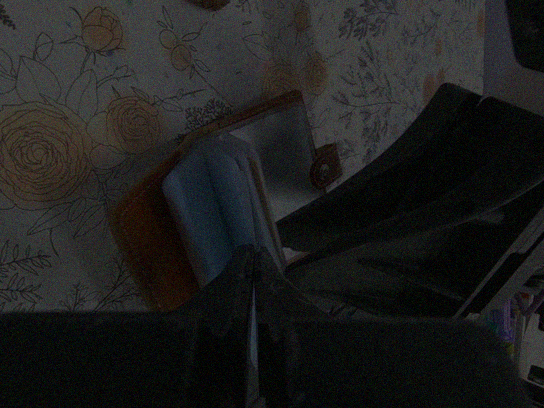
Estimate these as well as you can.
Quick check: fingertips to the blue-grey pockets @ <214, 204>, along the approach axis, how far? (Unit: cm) 1.7
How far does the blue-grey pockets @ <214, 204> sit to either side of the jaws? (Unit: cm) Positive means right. -1.6
